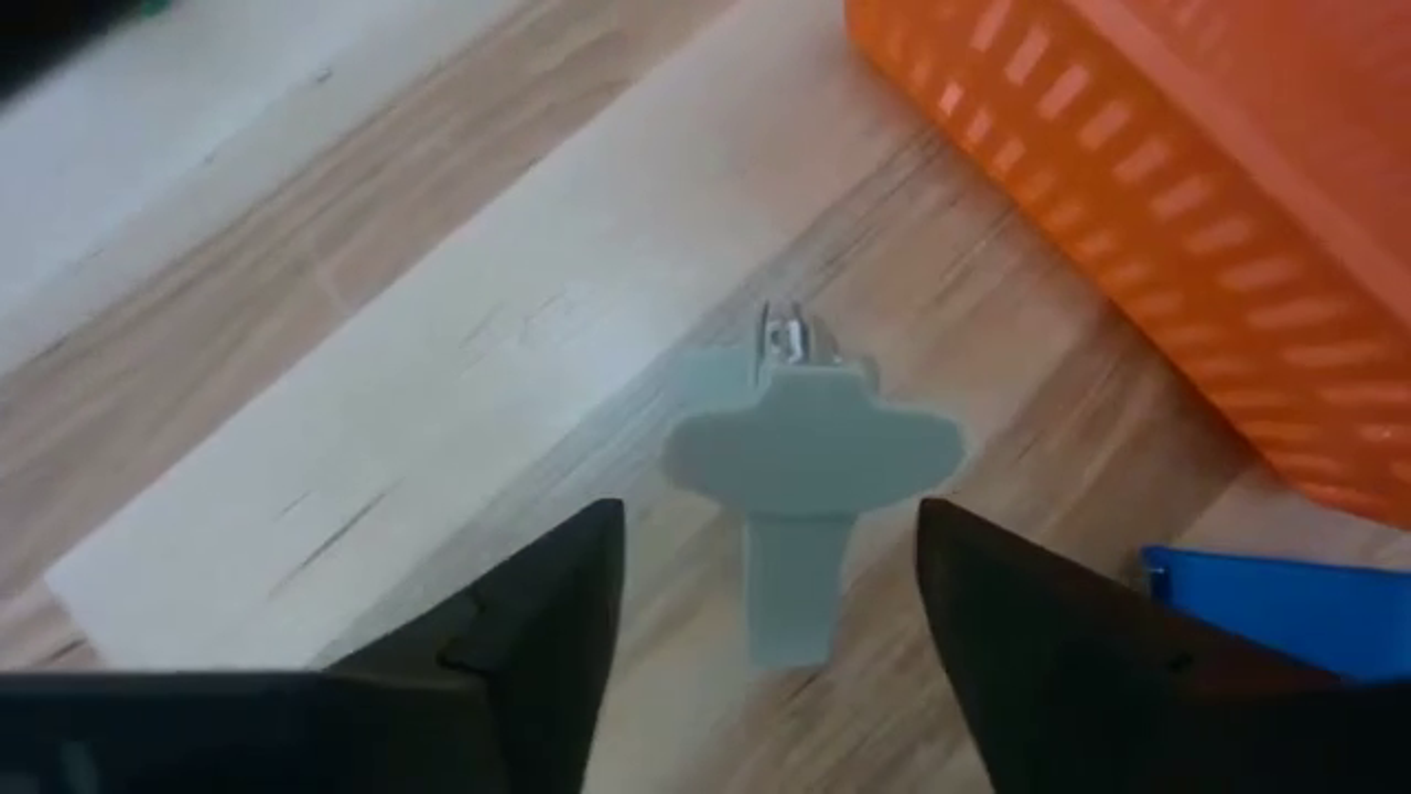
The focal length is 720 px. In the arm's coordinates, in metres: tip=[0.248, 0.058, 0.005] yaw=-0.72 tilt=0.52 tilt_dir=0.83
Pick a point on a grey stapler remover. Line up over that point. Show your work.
Grey stapler remover: pixel (808, 468)
Where the gripper would land: (776, 528)
Gap right in the picture ≈ 0.002 m
Gap up in the picture ≈ 0.008 m
Picture right, in the arm's axes = (cos(yaw), sin(yaw)) = (cos(-0.72), sin(-0.72)) = (0.752, -0.659)
Picture up, in the arm's axes = (-sin(yaw), cos(yaw)) = (0.659, 0.752)
Move = gap right × picture right + gap up × picture up = 0.002 × (0.752, -0.659) + 0.008 × (0.659, 0.752) = (0.007, 0.005) m
New position = tip + move = (0.248, 0.058) + (0.007, 0.005) = (0.255, 0.063) m
Distance to move = √(0.007² + 0.005²) = 0.009 m
Already lined up (within 0.02 m)? 0.009 < 0.02, so yes
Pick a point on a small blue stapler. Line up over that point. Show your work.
Small blue stapler: pixel (1301, 609)
Where the gripper would land: (776, 528)
Gap right in the picture ≈ 0.081 m
Gap up in the picture ≈ -0.012 m
Picture right, in the arm's axes = (cos(yaw), sin(yaw)) = (cos(-0.72), sin(-0.72)) = (0.752, -0.659)
Picture up, in the arm's axes = (-sin(yaw), cos(yaw)) = (0.659, 0.752)
Move = gap right × picture right + gap up × picture up = 0.081 × (0.752, -0.659) + (-0.012) × (0.659, 0.752) = (0.053, -0.062) m
New position = tip + move = (0.248, 0.058) + (0.053, -0.062) = (0.301, -0.004) m
Distance to move = √(0.053² + (-0.062)²) = 0.082 m
Already lined up (within 0.02 m)? 0.082 ≥ 0.02, so no
